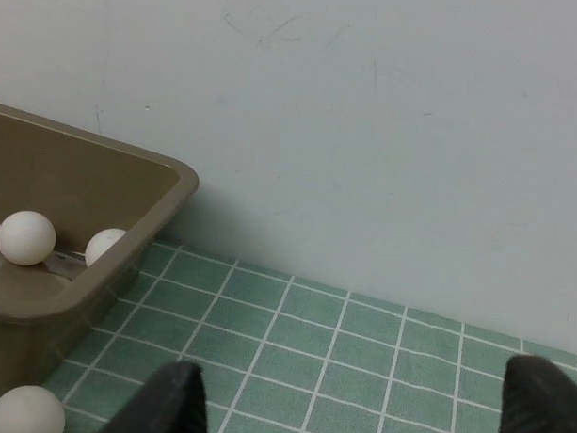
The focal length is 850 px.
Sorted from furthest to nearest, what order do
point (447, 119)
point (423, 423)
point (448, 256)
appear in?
point (448, 256), point (447, 119), point (423, 423)

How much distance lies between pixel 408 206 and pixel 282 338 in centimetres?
14.1

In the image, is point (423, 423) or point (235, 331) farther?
point (235, 331)

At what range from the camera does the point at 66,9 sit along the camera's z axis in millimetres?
650

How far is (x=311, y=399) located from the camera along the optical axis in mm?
576

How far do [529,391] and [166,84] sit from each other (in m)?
0.583

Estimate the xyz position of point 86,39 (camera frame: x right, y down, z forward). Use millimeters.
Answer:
(-154, -136, 658)

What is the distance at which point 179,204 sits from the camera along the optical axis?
23.49 inches

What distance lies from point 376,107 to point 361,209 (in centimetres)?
8.7

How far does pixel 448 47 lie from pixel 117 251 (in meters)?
0.267

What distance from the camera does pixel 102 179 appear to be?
657 millimetres

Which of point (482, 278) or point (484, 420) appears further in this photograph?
point (482, 278)

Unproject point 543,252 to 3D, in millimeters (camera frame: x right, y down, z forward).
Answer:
(196, 28, 649)

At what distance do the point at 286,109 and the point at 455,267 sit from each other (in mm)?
183

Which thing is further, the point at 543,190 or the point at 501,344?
the point at 501,344

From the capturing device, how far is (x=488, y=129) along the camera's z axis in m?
0.614

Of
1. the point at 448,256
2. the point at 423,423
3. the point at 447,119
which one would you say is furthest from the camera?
the point at 448,256

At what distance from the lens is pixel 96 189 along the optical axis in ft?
2.174

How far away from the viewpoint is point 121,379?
561mm

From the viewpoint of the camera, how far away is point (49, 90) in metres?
0.686

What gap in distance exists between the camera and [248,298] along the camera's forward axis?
2.193 ft

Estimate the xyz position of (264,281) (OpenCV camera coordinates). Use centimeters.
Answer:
(-2.0, 5.3, 69.4)

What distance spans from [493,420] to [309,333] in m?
0.147
